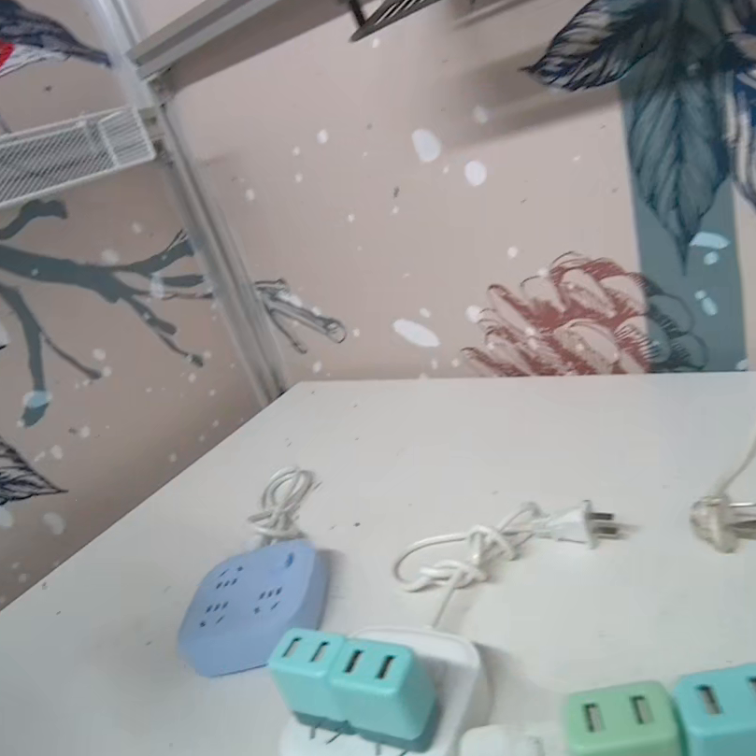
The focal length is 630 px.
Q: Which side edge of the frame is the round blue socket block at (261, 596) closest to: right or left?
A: left
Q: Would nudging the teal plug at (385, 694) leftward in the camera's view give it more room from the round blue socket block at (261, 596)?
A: no
